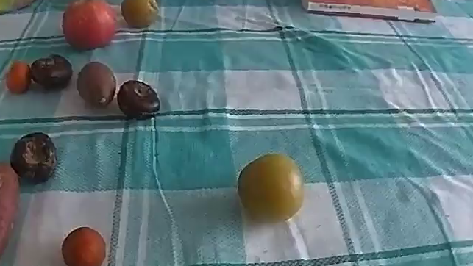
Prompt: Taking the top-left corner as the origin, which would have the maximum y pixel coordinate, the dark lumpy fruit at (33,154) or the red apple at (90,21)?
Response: The dark lumpy fruit.

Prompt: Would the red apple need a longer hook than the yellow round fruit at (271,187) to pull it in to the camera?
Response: Yes.

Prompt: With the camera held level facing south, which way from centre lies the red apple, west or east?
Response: East.

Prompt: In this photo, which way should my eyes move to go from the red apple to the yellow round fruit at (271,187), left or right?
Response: Right.

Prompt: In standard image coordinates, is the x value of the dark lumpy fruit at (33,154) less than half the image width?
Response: Yes.

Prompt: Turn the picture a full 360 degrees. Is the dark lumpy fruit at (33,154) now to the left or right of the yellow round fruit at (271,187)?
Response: Left.

